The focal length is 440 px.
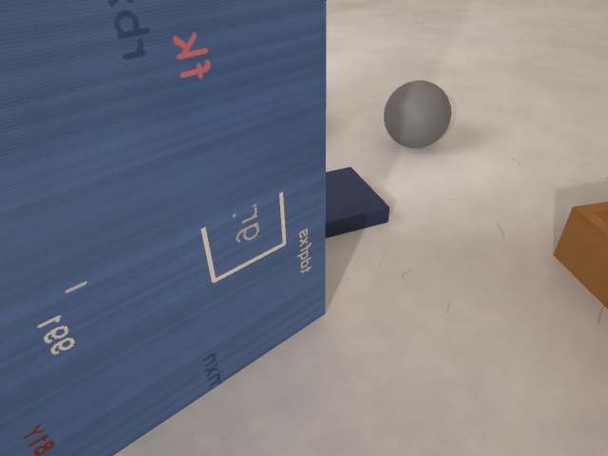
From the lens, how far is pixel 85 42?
81 millimetres

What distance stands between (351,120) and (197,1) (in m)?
0.256

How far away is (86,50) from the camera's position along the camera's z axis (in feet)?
0.270

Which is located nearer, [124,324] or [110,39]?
[110,39]

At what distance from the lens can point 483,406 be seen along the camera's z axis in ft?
0.485

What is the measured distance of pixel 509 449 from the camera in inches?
5.36

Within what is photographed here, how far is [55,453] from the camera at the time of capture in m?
0.122

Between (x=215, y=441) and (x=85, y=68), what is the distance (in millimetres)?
114

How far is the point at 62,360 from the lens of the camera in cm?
10.9

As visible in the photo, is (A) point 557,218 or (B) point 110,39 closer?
(B) point 110,39

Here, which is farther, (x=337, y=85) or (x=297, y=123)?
(x=337, y=85)

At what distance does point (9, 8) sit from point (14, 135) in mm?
21

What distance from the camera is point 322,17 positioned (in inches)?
4.46

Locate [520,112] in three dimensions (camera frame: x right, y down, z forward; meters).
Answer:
(0.166, -0.089, 0.341)

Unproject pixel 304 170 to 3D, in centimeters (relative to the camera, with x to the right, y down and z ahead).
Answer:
(0.0, -1.7, 13.5)

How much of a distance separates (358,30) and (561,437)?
0.524 m

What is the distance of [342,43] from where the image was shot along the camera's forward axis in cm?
51.4
